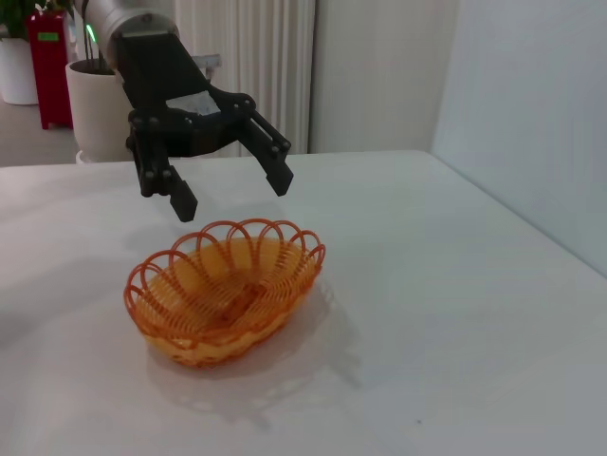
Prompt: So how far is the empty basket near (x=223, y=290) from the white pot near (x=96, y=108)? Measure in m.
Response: 1.671

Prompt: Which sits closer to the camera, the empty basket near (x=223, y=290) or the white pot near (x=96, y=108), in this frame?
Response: empty basket

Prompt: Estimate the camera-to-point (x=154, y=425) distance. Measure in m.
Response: 0.353

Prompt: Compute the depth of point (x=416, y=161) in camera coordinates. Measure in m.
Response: 0.819

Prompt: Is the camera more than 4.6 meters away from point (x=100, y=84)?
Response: No.

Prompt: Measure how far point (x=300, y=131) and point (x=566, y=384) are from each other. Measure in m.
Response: 1.411

